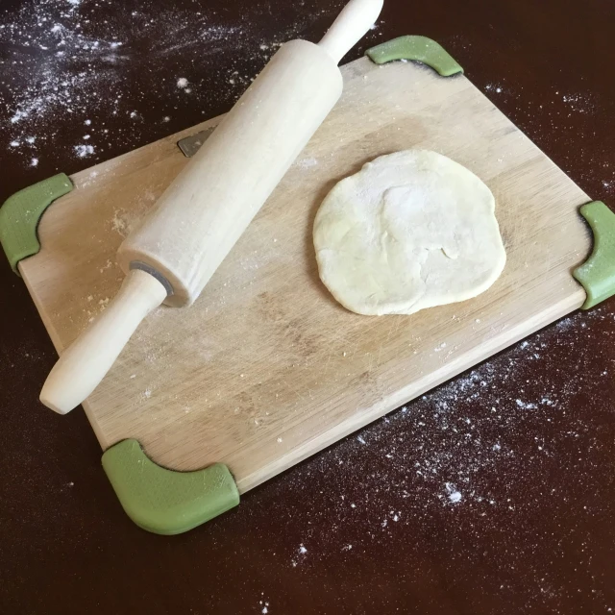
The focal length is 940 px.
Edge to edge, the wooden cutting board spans 26.0 centimetres.
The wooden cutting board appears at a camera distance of 72.4 centimetres.
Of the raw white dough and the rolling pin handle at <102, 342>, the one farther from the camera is the raw white dough.
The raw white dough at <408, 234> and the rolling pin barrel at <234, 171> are 14.7 centimetres apart.
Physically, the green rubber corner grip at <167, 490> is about 9.3 centimetres in length.
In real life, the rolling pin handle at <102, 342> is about 11.0 centimetres long.
